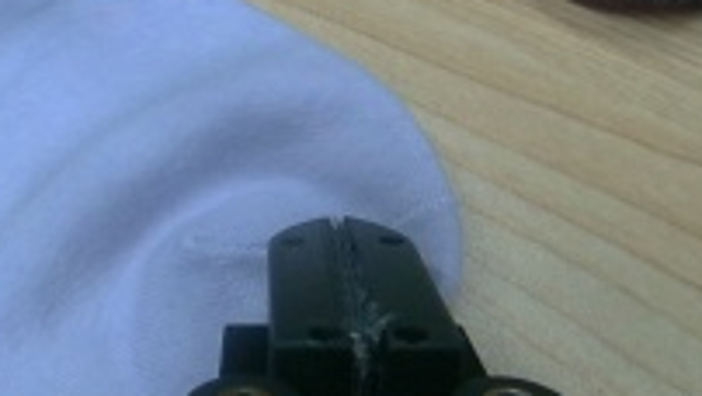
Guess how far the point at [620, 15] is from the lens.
14.8 centimeters

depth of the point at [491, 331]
11.4 centimeters

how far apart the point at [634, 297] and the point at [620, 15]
5.8 centimeters

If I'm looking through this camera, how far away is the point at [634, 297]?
11.7 centimeters

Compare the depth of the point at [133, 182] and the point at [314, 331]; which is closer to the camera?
The point at [314, 331]

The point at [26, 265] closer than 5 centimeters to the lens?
No

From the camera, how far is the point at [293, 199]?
10.4 centimeters

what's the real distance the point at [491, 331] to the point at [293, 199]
3.6 centimeters

